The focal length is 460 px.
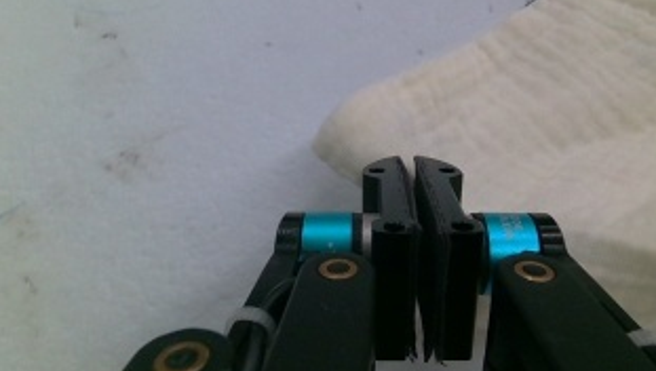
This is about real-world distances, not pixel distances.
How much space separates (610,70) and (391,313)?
0.127 metres

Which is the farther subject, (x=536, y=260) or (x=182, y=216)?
(x=182, y=216)

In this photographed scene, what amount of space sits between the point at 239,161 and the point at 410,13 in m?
0.088

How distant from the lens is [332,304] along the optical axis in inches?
2.51

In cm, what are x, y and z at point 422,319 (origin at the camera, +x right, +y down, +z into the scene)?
(1.8, 2.5, 8.6)

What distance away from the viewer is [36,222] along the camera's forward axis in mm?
135

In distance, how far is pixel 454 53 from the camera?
0.158 meters

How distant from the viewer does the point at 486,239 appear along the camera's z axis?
0.078m

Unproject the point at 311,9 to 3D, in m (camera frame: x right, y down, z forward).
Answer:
(-0.006, -0.067, 0.174)

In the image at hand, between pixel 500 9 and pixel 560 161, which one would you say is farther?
pixel 500 9

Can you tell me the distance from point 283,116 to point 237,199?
0.032 m

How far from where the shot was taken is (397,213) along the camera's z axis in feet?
0.269

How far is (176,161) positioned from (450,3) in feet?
0.390

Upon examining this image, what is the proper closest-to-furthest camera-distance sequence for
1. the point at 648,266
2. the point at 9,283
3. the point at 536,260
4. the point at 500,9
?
the point at 536,260, the point at 648,266, the point at 9,283, the point at 500,9

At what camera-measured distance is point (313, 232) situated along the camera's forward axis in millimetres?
84

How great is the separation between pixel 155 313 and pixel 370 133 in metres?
0.074

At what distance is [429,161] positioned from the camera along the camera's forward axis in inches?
3.99

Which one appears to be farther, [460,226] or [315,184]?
[315,184]

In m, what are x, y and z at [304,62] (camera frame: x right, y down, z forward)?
(-0.008, -0.044, 0.162)

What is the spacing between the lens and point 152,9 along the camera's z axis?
0.175 meters

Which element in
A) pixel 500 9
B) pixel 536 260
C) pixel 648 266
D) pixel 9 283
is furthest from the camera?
pixel 500 9

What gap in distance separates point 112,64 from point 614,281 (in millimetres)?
167

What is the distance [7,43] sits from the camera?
0.551 feet
